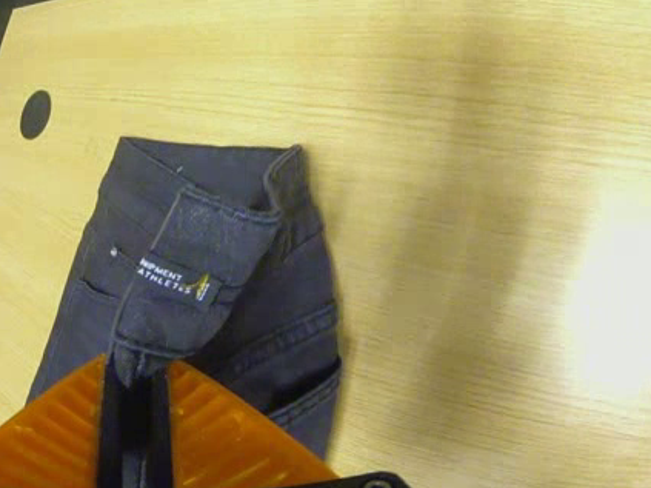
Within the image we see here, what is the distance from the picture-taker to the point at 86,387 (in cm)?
12.0

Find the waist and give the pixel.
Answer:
[199, 230]

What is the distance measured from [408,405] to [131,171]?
28.2 cm

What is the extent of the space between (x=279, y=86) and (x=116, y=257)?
0.631 ft

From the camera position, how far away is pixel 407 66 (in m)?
0.284

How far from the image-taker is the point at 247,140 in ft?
1.075

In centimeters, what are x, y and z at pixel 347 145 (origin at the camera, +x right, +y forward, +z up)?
(1.5, 29.8, 6.6)

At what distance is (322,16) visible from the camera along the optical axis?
1.013ft

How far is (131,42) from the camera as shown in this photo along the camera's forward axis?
1.272 ft

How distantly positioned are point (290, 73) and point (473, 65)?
0.414 ft

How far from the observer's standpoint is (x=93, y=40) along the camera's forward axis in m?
0.410

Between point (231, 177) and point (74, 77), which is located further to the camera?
point (74, 77)

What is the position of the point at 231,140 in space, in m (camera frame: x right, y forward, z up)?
(-0.064, 0.332, 0.081)

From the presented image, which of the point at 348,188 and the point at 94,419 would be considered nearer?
the point at 94,419

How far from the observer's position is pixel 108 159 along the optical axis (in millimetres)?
383

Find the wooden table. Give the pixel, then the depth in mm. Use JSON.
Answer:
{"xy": [522, 130], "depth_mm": 255}

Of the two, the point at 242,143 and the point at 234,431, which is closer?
the point at 234,431

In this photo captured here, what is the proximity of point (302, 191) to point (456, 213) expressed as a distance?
0.094 m

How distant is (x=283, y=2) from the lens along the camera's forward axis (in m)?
0.323
